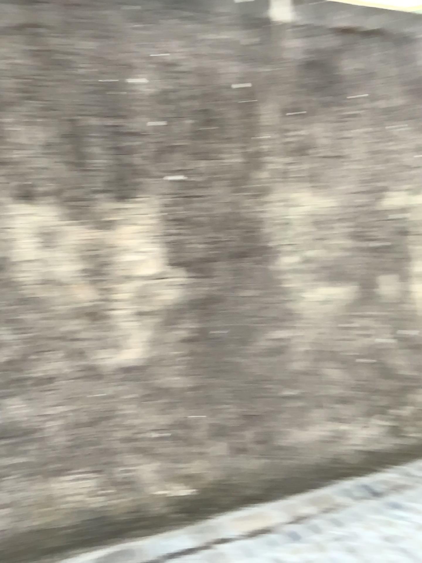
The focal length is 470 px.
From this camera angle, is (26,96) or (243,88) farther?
(243,88)

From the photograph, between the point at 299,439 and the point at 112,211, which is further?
the point at 299,439

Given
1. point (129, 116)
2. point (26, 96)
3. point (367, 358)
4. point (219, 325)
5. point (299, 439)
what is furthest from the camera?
point (367, 358)

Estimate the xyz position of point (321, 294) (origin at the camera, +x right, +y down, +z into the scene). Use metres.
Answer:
(0.59, 0.08, 2.54)

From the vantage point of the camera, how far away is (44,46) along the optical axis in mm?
1959

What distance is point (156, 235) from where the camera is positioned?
2.16 m

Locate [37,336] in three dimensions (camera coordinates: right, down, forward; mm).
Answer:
(-720, 234, 1947)

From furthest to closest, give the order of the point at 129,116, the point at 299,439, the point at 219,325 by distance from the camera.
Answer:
the point at 299,439 → the point at 219,325 → the point at 129,116

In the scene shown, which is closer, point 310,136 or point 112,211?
point 112,211

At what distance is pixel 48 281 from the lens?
1.97 meters

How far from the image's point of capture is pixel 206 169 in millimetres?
2266

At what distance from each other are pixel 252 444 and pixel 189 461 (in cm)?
34

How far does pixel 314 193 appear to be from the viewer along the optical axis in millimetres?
2523

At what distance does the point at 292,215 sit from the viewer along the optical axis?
2467mm

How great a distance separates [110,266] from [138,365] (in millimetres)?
462

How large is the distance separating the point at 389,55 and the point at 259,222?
1.32 m

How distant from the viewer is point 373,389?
2711mm

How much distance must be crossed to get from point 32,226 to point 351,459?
6.77 ft

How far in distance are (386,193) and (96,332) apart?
1812mm

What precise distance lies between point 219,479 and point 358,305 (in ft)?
3.91

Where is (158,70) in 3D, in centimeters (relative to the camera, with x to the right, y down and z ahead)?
(-25, -96, 217)

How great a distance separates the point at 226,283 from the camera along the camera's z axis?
2.31 m

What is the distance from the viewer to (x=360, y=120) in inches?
104
